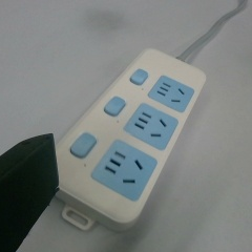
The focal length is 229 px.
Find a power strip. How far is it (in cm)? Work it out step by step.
Location: (131, 142)
Edges: (80, 119), (165, 161)
Apparent size = sqrt((165 - 80)**2 + (161 - 119)**2) = 95 px
True size ~ 7.2 cm
Depth = focal length * true size / apparent size = 229 * 7.2 / 95 = 17.4 cm
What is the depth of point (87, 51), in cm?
26.1
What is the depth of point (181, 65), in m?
0.229
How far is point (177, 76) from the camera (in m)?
0.219
